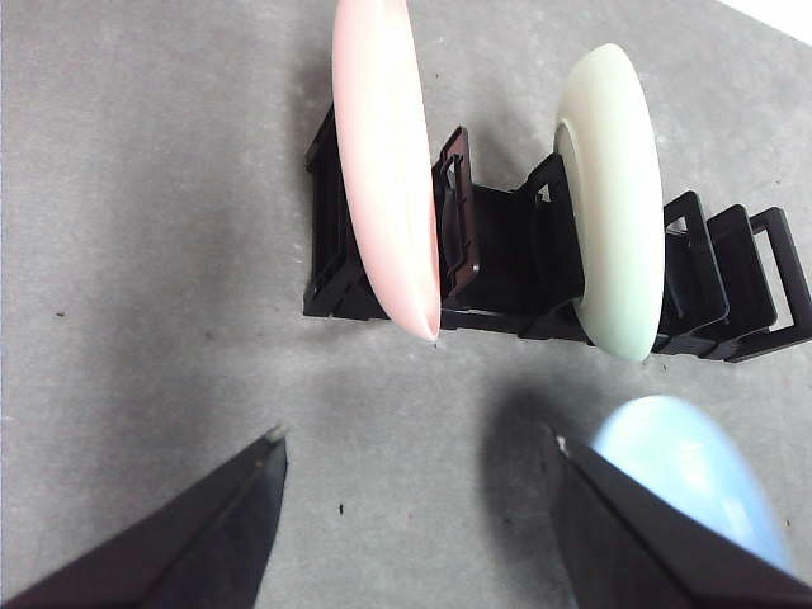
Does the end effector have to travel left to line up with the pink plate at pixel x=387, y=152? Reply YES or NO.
YES

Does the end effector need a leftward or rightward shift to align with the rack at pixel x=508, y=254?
Right

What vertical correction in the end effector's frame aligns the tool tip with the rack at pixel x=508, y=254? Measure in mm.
48 millimeters down

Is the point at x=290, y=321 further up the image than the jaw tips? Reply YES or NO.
YES

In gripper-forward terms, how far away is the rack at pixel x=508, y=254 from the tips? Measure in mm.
324 millimeters

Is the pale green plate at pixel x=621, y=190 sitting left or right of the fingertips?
Right

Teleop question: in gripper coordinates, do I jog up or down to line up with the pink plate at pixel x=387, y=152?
Up

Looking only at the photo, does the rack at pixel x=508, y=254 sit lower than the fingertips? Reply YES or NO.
NO

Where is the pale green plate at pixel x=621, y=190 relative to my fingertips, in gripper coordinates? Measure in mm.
104 millimeters right; 22 millimeters up; 194 millimeters forward

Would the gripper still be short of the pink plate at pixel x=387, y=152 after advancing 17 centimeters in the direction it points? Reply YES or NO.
NO

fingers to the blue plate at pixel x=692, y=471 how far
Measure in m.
0.296 meters

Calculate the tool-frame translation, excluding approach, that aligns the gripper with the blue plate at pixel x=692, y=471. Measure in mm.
168 millimeters right; 149 millimeters down

